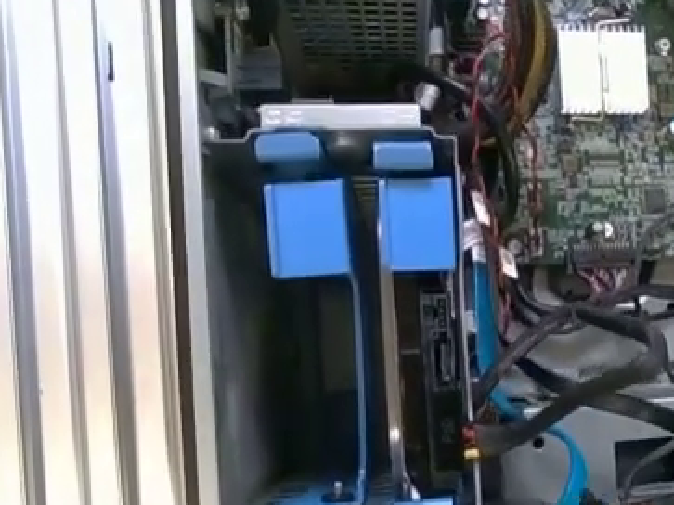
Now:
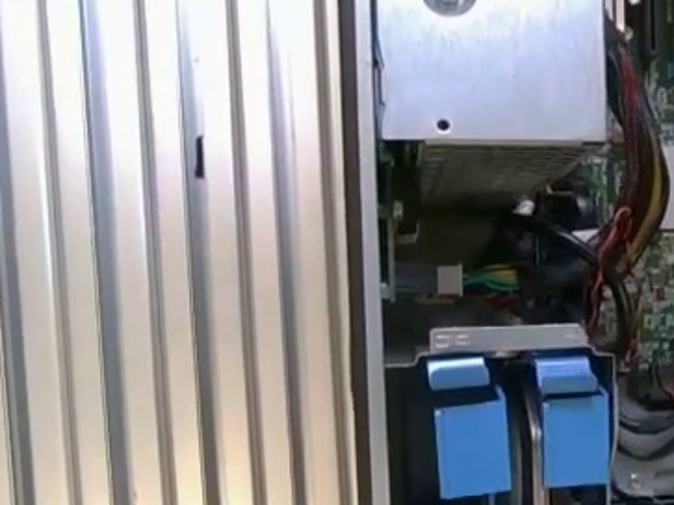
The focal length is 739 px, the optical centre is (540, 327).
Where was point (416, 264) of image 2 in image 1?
[260, 62]
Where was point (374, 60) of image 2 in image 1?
out of view
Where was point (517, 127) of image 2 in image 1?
out of view
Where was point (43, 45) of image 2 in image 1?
out of view
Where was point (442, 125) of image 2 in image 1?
out of view
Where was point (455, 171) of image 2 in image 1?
out of view
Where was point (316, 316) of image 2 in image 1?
hidden
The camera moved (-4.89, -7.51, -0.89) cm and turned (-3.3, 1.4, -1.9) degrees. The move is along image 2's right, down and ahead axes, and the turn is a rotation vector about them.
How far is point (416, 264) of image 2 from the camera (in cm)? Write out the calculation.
Match in image 1: (260, 62)
Lens distortion: small
With the camera's turn undone = (260, 62) rotated by (3.3, -1.4, 1.9) degrees = (242, 0)
Parallax in y = 0 − 264 = -264 px
Pixels from centre = 0 − 327 = -327 px
Depth = (focal length × move down − pixels from centre × move ahead) / parallax = (739 × (-7.51) − (-327) × (-0.89)) / (-264) = (-5549.89 − 291.03) / (-264) = -5840.92 / (-264) = 22.1 cm
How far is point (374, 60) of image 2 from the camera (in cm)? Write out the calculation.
Match in image 1: out of view, so can't triangulate
Depth by eye ≈ 19.0 cm
